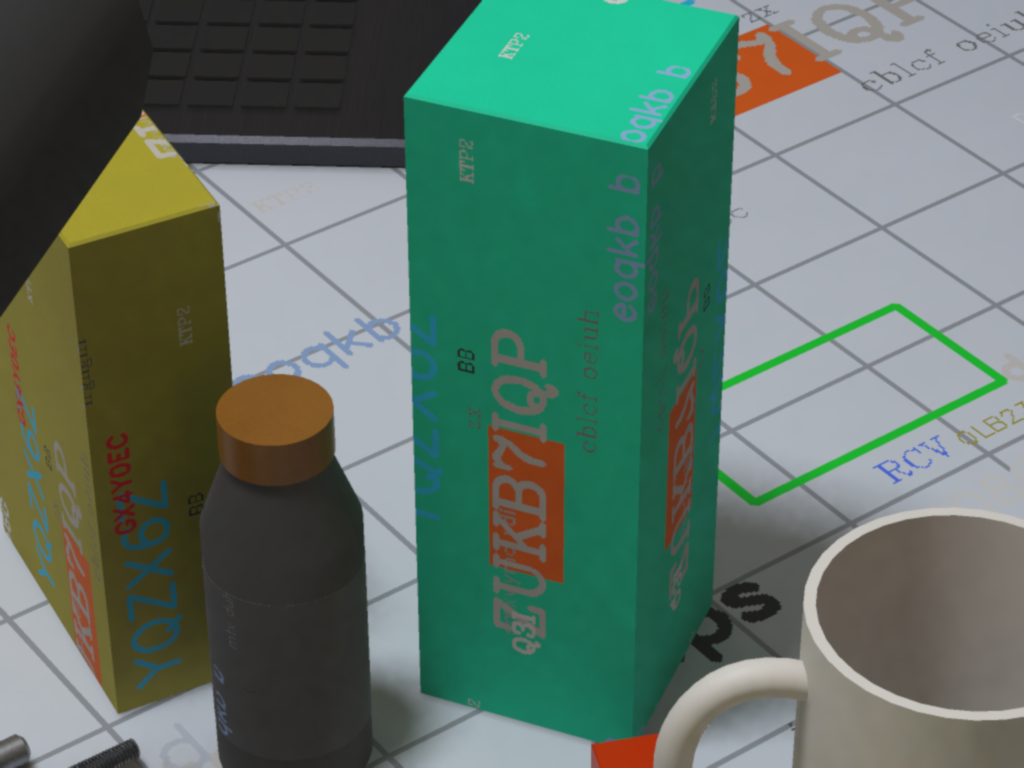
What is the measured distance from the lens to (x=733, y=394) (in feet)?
3.29

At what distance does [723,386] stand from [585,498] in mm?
190

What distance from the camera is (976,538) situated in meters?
0.81

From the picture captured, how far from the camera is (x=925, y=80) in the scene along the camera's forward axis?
1.15 metres

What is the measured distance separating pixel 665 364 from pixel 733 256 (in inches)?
10.12

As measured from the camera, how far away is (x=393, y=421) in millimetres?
992

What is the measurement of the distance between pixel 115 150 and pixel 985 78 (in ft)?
1.84

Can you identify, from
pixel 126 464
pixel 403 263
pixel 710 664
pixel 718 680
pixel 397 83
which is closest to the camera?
pixel 718 680

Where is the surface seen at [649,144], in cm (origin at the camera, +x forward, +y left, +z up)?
(75.4, -3.3, 5.7)

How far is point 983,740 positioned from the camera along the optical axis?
74.6 centimetres

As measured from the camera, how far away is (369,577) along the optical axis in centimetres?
93.2

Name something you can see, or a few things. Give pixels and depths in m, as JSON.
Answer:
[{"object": "box", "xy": [568, 352], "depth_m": 0.798}]

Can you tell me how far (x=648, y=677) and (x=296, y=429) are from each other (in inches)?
5.36

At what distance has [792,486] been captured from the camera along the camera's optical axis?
3.168 ft

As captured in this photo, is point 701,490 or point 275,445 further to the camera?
point 701,490

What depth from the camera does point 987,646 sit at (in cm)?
82.5

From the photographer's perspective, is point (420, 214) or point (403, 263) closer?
point (420, 214)

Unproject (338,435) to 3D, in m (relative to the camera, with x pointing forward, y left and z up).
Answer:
(0.987, 0.054, -0.016)
